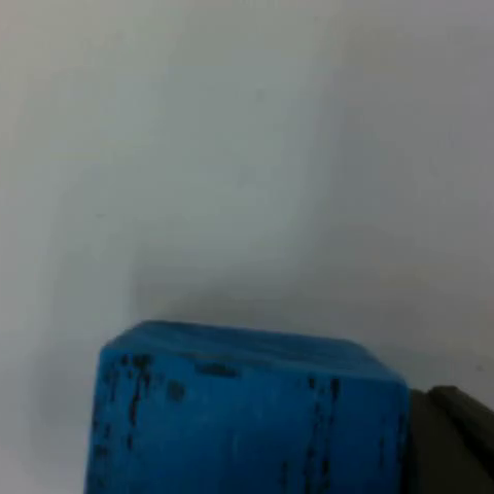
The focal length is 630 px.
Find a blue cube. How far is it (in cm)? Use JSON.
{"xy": [206, 409], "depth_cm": 10.1}
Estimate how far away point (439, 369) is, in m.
0.149
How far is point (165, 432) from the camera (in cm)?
10.2
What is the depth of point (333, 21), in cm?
15.4
